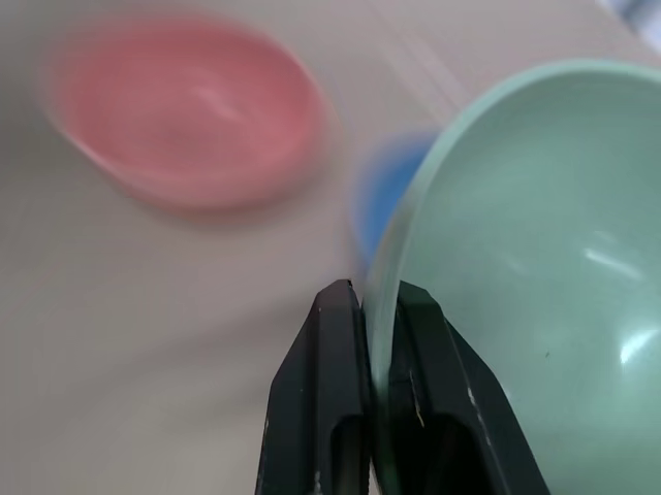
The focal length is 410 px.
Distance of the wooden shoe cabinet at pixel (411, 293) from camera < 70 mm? No wooden shoe cabinet in view, so I can't say.
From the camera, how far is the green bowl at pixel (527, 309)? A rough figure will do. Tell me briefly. About 127 mm.
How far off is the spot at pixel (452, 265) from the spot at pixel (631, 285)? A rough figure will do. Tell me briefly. Approximately 69 mm.
